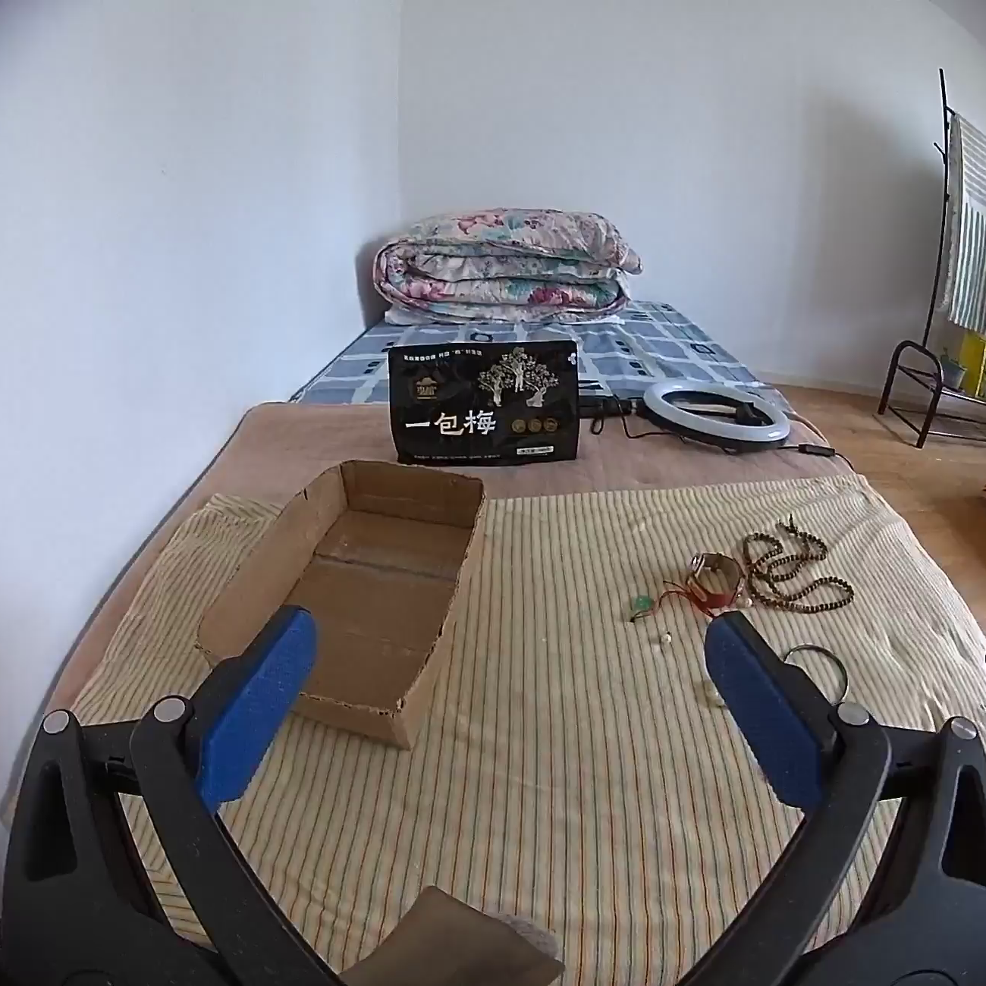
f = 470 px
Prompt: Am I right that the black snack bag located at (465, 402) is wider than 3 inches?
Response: Yes.

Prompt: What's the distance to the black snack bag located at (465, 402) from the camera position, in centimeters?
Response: The distance from the camera to the black snack bag located at (465, 402) is 57.6 centimeters.

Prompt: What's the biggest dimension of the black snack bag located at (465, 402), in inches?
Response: In the real world, the longest dimension of the black snack bag located at (465, 402) is about 9.2 inches.

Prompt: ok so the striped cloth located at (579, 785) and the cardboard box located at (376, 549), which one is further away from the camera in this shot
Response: Looking at the striped cloth located at (579, 785) and the cardboard box located at (376, 549), the one further back is the cardboard box.

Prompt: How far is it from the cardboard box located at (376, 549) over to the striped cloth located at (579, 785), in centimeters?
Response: The actual distance between the cardboard box located at (376, 549) and the striped cloth located at (579, 785) is close to 28.8 centimeters.

